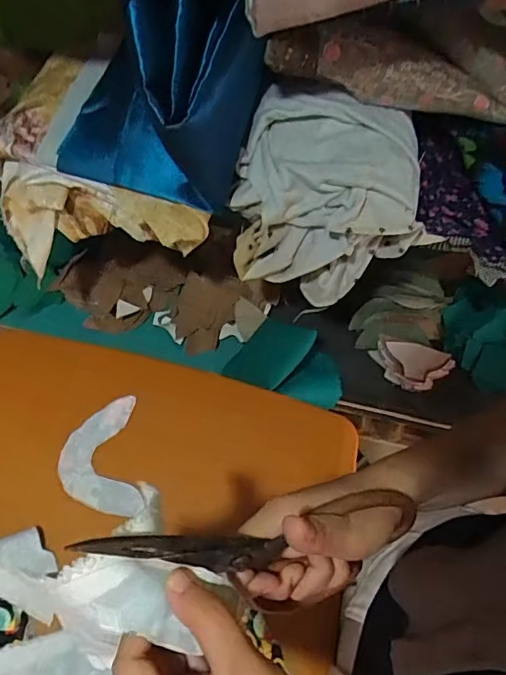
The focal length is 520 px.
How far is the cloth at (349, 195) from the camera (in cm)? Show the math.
Endpoints: (330, 89), (330, 306)
Actual span ~ 23.0 cm
Span in pixels = 306 - 89 = 217 px
Depth = focal length * actual span / span in pixels = 520 * 23.0 / 217 = 55.1 cm
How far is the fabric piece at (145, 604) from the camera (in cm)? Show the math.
Endpoints: (65, 566), (234, 602)
Actual span ~ 8.2 cm
Span in pixels = sqrt((234 - 65)**2 + (602 - 566)**2) = 173 px
Depth = focal length * actual span / span in pixels = 520 * 8.2 / 173 = 24.6 cm
